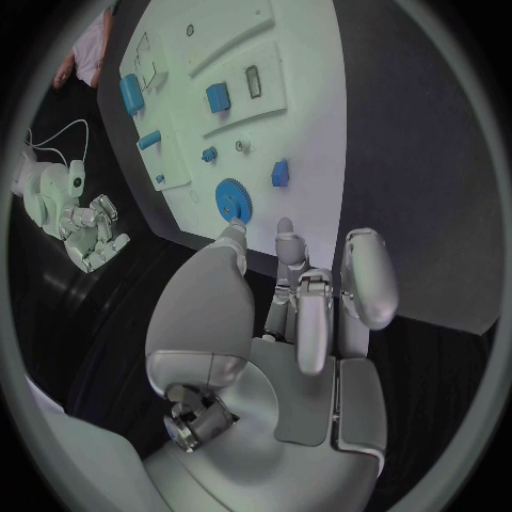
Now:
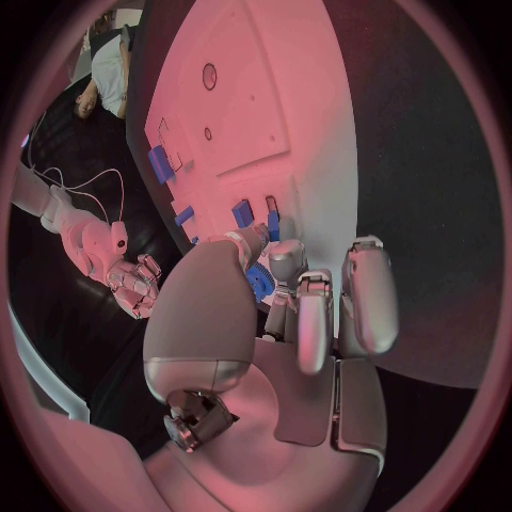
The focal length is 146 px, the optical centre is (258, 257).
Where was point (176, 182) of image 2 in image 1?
[144, 111]
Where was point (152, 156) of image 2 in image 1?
[123, 84]
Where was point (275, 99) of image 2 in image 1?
out of view
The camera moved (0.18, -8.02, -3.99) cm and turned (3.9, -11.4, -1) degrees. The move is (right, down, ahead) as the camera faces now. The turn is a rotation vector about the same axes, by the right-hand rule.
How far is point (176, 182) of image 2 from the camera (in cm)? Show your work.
Match in image 1: (144, 111)
Lens distortion: too large to triangulate
Depth by eye ≈ 26.6 cm
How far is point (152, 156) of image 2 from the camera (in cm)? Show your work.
Match in image 1: (123, 84)
Lens distortion: too large to triangulate
Depth by eye ≈ 20.7 cm
